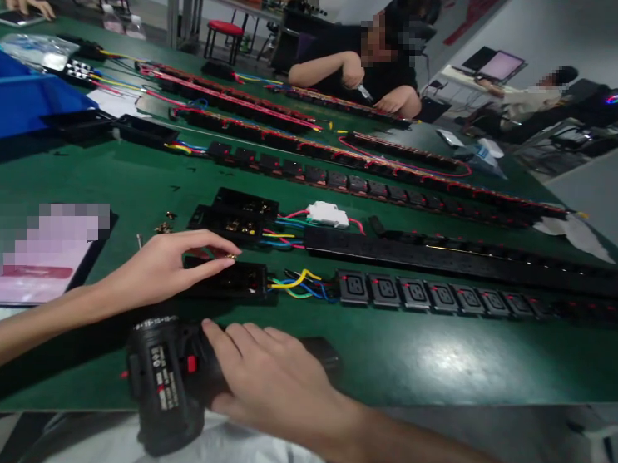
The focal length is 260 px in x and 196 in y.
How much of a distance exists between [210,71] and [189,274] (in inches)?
36.81

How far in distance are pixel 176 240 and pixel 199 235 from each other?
23mm

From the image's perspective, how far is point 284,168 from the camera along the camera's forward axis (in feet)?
1.78

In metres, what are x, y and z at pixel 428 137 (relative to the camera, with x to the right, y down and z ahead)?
(0.486, -0.520, 1.105)

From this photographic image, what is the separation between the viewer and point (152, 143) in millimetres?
452

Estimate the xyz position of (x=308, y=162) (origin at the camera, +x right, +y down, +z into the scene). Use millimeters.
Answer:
(-2, -236, 648)

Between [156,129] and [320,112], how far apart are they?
693 mm

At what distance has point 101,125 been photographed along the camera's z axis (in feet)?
1.34

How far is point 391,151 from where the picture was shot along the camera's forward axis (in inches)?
34.57

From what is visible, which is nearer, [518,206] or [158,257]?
[158,257]

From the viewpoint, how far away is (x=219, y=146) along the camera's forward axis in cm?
48.9

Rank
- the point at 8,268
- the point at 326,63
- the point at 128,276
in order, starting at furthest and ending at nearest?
the point at 326,63
the point at 8,268
the point at 128,276

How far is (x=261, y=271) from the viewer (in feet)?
1.13

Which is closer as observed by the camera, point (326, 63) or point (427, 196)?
point (427, 196)

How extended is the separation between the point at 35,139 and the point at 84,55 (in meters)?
0.50

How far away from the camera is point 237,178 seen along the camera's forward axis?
49.9 centimetres

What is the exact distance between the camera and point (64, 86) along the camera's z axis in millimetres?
354

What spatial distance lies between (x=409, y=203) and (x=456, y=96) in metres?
5.58

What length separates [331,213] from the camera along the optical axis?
501 millimetres

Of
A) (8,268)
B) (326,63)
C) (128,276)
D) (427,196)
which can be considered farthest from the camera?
(326,63)

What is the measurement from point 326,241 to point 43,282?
368 millimetres

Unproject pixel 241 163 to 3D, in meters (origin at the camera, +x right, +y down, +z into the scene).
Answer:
(-0.142, -0.188, 0.512)
